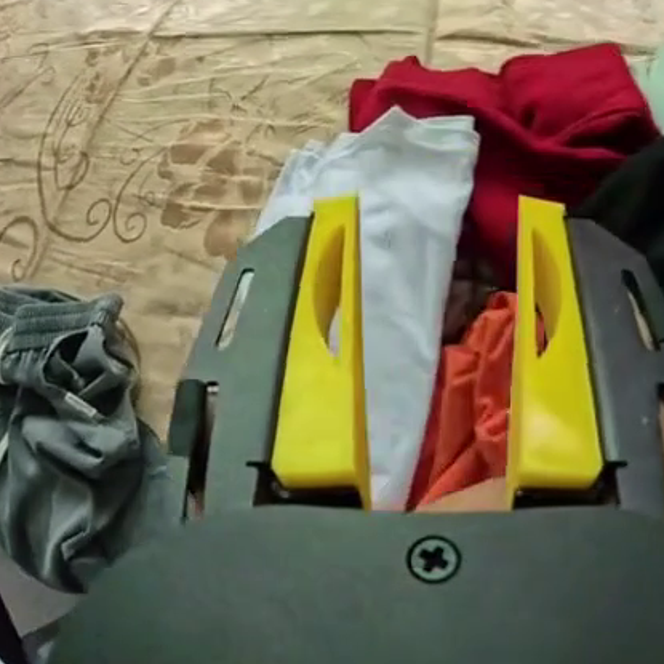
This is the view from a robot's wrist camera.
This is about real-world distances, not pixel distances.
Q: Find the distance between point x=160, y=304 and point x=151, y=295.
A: Around 2.6 centimetres.
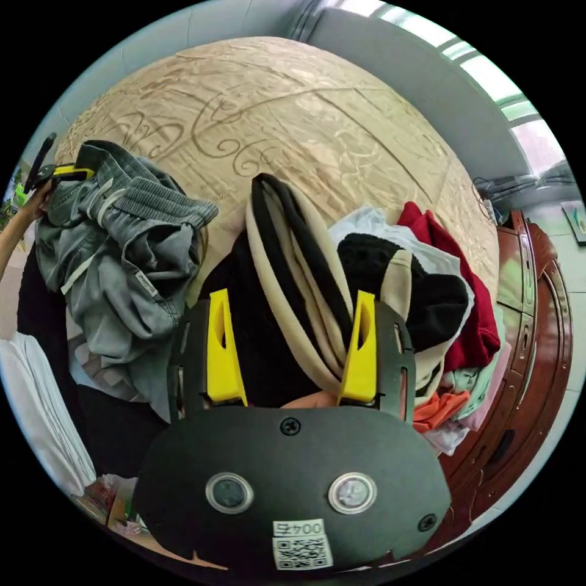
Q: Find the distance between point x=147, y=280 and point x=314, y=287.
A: Around 22.6 centimetres.
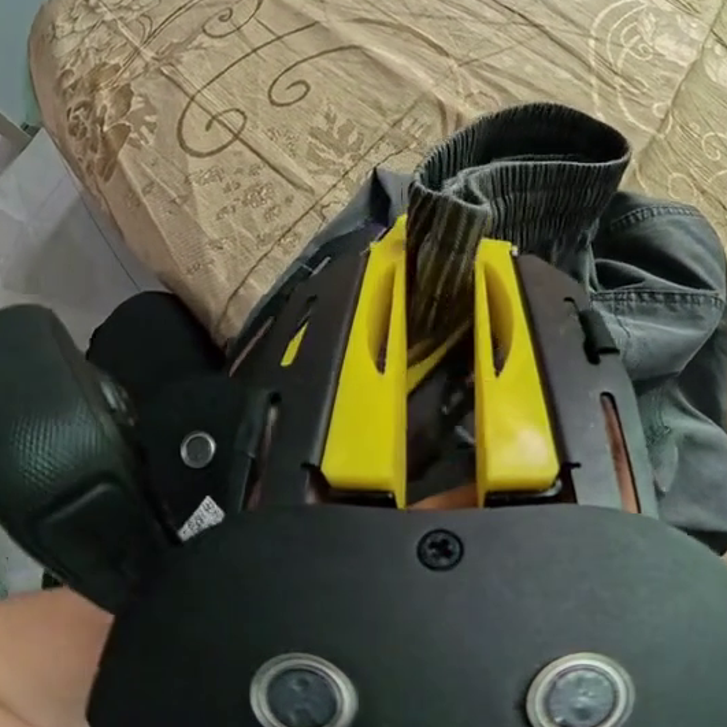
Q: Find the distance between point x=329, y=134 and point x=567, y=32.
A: Around 43.2 centimetres.
